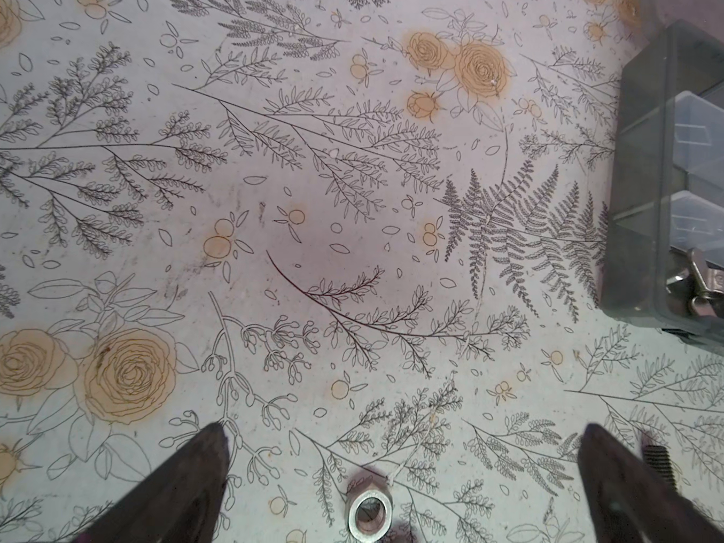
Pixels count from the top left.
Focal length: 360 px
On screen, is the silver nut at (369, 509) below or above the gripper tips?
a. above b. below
b
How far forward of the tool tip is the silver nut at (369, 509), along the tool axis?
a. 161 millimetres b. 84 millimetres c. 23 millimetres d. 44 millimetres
d
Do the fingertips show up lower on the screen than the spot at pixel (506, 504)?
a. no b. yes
a
